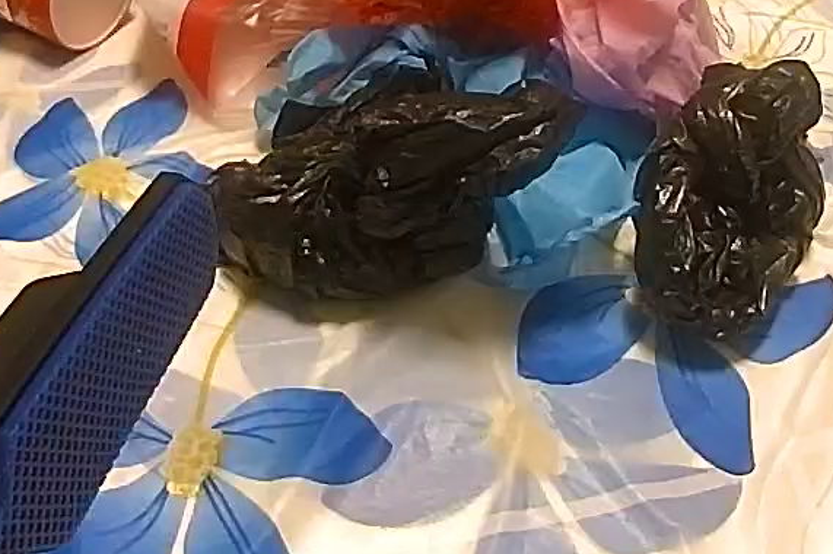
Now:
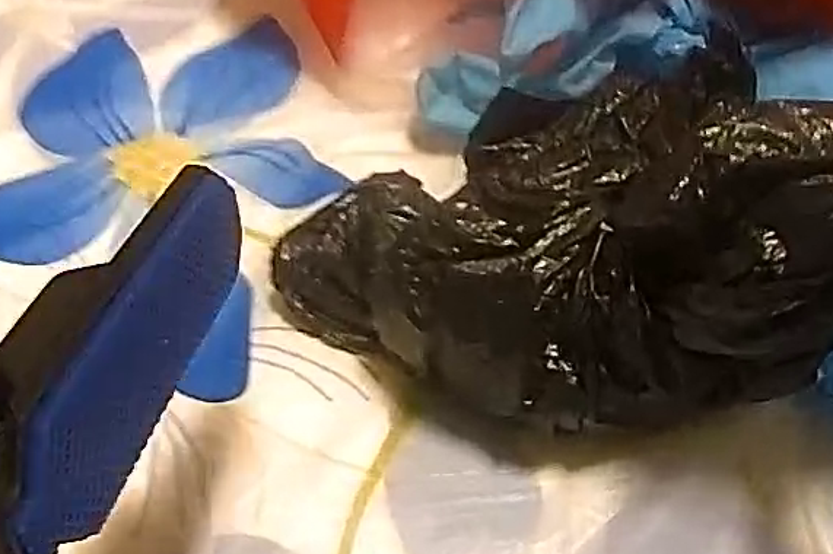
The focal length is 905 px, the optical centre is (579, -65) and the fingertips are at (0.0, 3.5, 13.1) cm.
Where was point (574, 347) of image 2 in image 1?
[319, 242]
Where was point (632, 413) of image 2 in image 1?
[360, 281]
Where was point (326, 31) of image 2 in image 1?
[198, 82]
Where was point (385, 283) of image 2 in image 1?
[222, 217]
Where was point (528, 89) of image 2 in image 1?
[308, 101]
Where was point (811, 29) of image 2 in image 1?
[502, 46]
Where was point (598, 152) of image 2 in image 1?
[336, 133]
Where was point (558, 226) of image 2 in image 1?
[307, 174]
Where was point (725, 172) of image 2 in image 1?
[365, 136]
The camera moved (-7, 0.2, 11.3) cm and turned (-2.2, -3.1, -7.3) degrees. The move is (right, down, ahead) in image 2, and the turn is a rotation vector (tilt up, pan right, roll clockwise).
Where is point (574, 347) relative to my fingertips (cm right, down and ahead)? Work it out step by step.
Same point in image 1: (319, 242)
Lens distortion: too large to triangulate
Estimated depth ~ 13.0 cm
Right of the camera ~ -0.1 cm
Down from the camera ~ 6.4 cm
Offset = (right, down, depth) - fingertips = (-0.1, 6.4, 13.0) - (0.0, 3.5, 13.1) = (-0.1, 2.9, -0.1) cm
Between the fingers? no
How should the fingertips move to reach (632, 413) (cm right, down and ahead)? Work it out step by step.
Same point in image 1: (360, 281)
Lens distortion: too large to triangulate
Estimated depth ~ 13.4 cm
Right of the camera ~ 0.9 cm
Down from the camera ~ 7.9 cm
Offset = (right, down, depth) - fingertips = (0.9, 7.9, 13.4) - (0.0, 3.5, 13.1) = (0.9, 4.4, 0.3) cm
Between the fingers? no
